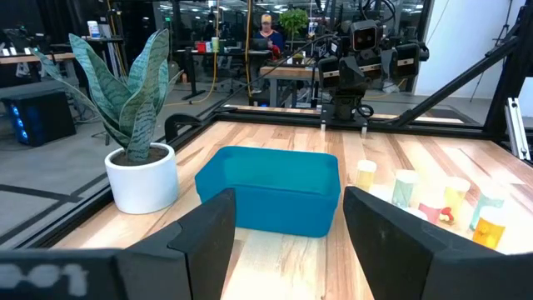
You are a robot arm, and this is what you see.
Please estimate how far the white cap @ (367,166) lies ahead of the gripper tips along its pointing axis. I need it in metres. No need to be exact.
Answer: 0.28
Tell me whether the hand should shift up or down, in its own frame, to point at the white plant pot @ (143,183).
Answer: down
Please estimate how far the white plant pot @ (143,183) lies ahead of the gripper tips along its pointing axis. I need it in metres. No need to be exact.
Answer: 0.24
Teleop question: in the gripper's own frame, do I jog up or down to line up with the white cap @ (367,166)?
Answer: down
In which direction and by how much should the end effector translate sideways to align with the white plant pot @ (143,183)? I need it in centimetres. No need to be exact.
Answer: 18 left
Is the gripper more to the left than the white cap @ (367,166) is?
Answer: Yes.
